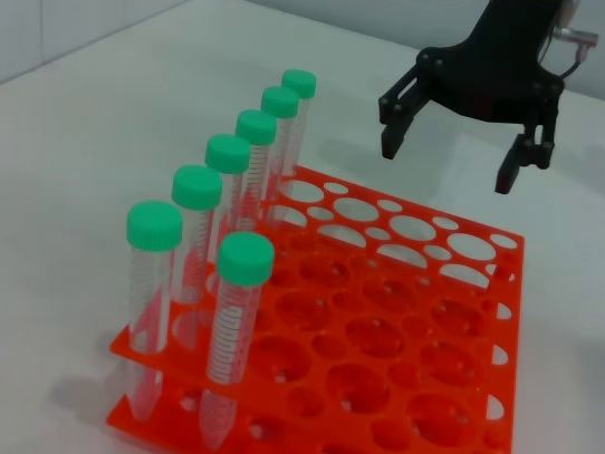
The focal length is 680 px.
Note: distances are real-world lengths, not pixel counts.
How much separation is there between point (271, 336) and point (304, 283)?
1.80 inches

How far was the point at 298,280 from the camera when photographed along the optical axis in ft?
1.102

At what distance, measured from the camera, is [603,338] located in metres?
0.436

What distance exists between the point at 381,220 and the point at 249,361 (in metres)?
0.146

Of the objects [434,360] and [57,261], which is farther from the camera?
[57,261]

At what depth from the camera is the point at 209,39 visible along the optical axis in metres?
0.757

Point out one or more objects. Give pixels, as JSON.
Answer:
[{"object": "rack", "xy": [473, 257]}]

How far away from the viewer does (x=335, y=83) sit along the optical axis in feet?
2.362

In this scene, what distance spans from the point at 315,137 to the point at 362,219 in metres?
0.177

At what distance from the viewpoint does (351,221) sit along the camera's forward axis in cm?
39.9

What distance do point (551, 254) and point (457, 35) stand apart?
449 millimetres

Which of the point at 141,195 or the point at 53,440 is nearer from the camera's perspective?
the point at 53,440

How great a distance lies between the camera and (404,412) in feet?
0.889

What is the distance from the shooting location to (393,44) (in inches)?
34.49

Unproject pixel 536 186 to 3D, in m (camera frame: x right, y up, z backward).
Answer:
(0.204, 0.035, -0.602)

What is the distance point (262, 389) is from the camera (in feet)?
0.878

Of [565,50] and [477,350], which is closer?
[477,350]

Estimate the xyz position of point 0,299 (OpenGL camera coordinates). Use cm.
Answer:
(-15.7, -3.8, -35.2)
